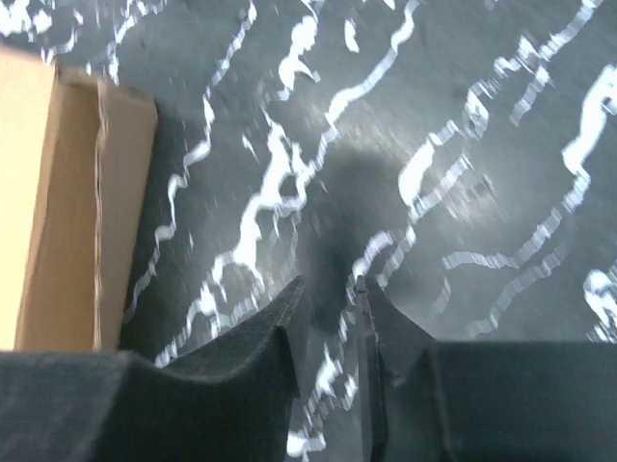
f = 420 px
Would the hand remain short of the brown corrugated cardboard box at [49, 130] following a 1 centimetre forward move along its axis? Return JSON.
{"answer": true}

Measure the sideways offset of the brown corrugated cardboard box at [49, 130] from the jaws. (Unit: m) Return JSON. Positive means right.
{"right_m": -0.081}

